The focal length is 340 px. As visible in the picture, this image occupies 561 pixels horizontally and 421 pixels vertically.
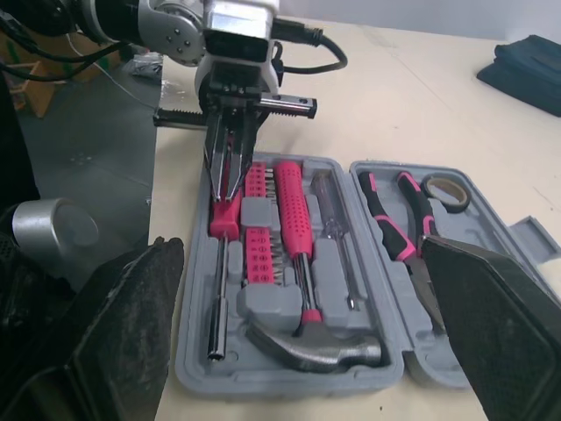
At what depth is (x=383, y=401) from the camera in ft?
0.58

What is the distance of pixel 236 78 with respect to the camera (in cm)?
24.1

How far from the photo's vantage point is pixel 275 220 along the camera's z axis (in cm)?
24.3

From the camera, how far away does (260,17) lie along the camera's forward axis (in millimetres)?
205

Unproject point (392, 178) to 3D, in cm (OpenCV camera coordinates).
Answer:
(10.0, -3.0, 31.1)

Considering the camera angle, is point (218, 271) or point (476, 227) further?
point (476, 227)

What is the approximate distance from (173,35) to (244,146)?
119mm

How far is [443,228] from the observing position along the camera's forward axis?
0.863 feet

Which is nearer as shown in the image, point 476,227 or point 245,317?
point 245,317

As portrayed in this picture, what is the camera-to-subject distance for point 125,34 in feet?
0.93

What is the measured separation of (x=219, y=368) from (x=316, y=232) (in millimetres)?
115

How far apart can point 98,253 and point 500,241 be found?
0.40 metres

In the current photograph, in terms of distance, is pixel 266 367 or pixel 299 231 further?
pixel 299 231

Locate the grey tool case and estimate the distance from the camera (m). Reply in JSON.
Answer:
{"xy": [289, 383], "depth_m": 0.164}

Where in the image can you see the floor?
[79,149]

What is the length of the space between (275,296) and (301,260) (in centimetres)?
3.4

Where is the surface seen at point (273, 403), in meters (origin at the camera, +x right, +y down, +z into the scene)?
(-0.004, 0.094, 0.168)

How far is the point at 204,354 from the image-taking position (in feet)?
0.56

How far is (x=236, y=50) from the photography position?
0.731ft
